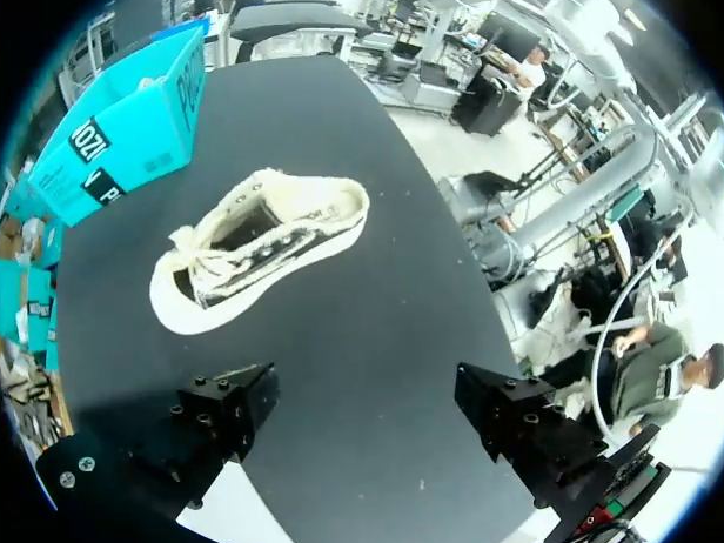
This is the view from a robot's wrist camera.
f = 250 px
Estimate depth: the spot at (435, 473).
about 0.219 m
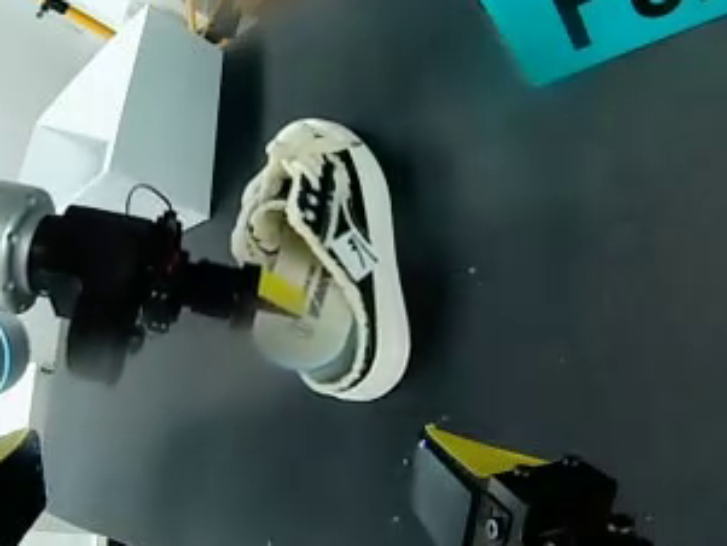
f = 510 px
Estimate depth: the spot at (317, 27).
about 0.570 m
